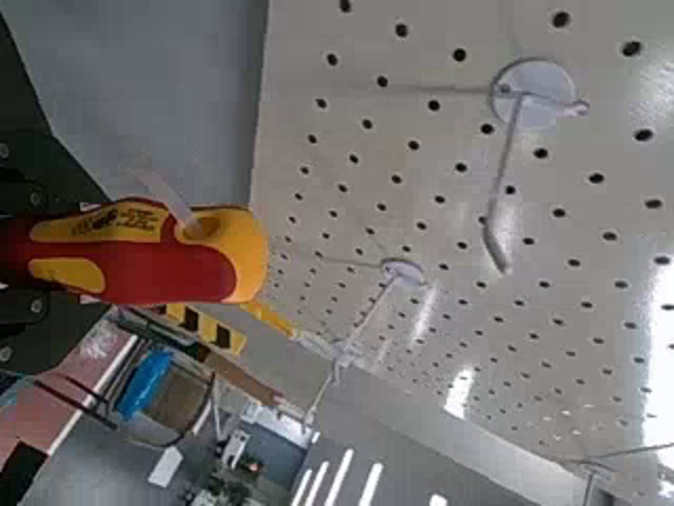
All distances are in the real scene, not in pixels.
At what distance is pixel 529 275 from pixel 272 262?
0.22 metres

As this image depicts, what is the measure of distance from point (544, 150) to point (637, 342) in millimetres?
164

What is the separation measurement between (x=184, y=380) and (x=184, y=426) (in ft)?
0.78

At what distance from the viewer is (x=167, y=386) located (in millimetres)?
2268

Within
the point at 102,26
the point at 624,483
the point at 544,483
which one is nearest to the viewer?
the point at 102,26

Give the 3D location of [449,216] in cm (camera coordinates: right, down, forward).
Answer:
(6.9, -2.3, 29.3)

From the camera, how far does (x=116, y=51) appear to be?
0.34m

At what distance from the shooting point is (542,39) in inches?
7.73

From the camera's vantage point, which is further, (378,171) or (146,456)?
(146,456)

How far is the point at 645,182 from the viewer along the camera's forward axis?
0.746ft

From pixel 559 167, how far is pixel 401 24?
0.11 metres

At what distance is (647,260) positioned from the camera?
0.26 m

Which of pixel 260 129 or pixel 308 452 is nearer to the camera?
pixel 260 129

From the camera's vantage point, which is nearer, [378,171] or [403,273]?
[378,171]

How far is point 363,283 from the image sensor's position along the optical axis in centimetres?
39.1

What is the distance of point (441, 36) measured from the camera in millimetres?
211

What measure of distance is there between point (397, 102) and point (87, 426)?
353.6cm

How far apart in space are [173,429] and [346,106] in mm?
2455

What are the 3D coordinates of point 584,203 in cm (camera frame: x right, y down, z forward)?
(12.8, -2.6, 24.8)

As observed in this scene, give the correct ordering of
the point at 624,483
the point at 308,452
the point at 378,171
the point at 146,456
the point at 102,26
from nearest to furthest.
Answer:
the point at 378,171, the point at 102,26, the point at 624,483, the point at 146,456, the point at 308,452

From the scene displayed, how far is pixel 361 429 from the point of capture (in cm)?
204.9

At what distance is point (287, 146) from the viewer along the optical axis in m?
0.30

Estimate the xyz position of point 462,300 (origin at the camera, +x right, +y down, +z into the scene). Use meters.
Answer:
(0.094, 0.036, 0.358)
